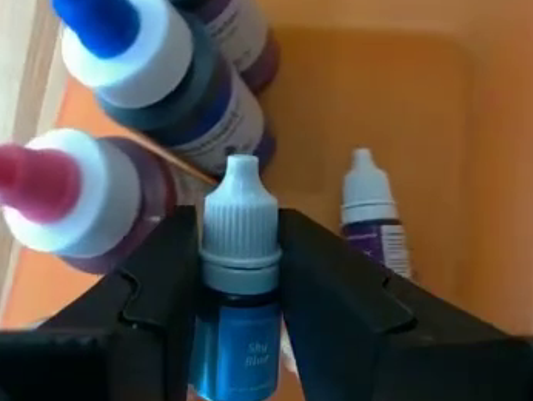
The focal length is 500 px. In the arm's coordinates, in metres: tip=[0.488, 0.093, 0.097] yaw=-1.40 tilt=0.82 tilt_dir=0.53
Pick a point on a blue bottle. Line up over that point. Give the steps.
Blue bottle: at (241, 283)
Where the gripper would land: (246, 235)
Gap right in the picture ≈ 0.003 m
Gap up in the picture ≈ -0.012 m
Picture right, in the arm's axes = (cos(yaw), sin(yaw)) = (cos(-1.40), sin(-1.40)) = (0.170, -0.985)
Picture up, in the arm's axes = (-sin(yaw), cos(yaw)) = (0.985, 0.170)
Move = gap right × picture right + gap up × picture up = 0.003 × (0.170, -0.985) + (-0.012) × (0.985, 0.170) = (-0.011, -0.005) m
Goal = tip + move = (0.488, 0.093) + (-0.011, -0.005) = (0.477, 0.088) m
Length of the move = √((-0.011)² + (-0.005)²) = 0.012 m
Lined up to begin with (within 0.02 m)? 0.012 < 0.02, so yes
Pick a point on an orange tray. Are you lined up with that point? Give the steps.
Orange tray: at (506, 97)
Where the gripper would land: (246, 235)
Gap right in the picture ≈ 0.074 m
Gap up in the picture ≈ 0.057 m
Picture right, in the arm's axes = (cos(yaw), sin(yaw)) = (cos(-1.40), sin(-1.40)) = (0.170, -0.985)
Picture up, in the arm's axes = (-sin(yaw), cos(yaw)) = (0.985, 0.170)
Move = gap right × picture right + gap up × picture up = 0.074 × (0.170, -0.985) + 0.057 × (0.985, 0.170) = (0.069, -0.063) m
Goal = tip + move = (0.488, 0.093) + (0.069, -0.063) = (0.557, 0.030) m
Length of the move = √(0.069² + (-0.063)²) = 0.093 m
Lined up (within 0.02 m)? 0.093 ≥ 0.02, so no
